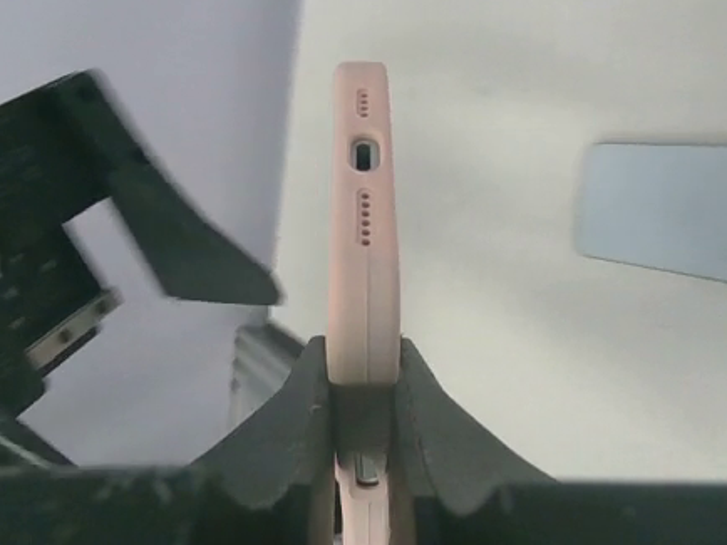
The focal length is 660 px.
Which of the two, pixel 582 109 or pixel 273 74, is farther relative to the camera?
pixel 273 74

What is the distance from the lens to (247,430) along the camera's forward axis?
91 mm

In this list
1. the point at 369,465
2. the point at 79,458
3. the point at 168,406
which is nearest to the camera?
the point at 369,465

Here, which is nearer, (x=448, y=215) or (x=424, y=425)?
(x=424, y=425)

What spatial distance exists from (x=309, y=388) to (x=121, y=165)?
0.183 meters

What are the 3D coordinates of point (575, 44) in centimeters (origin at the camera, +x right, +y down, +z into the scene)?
(13.5, -14.5, 41.4)

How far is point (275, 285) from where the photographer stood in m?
0.247

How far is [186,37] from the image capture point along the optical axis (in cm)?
70.6

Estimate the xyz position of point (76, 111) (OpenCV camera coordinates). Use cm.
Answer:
(-11.2, -6.3, 25.5)

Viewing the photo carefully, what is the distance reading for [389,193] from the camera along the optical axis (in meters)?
0.115

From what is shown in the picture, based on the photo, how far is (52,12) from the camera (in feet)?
2.055

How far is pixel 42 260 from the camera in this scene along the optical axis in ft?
0.860

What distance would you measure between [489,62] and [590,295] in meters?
0.186

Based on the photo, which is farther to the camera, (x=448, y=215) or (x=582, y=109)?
(x=448, y=215)

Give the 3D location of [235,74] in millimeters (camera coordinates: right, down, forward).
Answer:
(-147, -227, 750)

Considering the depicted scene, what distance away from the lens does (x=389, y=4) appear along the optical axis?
22.38 inches

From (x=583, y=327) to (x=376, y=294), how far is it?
342mm

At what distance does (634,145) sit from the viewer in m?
0.379

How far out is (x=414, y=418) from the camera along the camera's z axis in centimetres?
9.4

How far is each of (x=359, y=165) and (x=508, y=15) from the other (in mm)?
384

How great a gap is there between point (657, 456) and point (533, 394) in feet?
0.310

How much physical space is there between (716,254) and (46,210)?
323mm

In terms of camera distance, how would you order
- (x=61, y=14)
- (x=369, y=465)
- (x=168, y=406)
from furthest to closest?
1. (x=168, y=406)
2. (x=61, y=14)
3. (x=369, y=465)
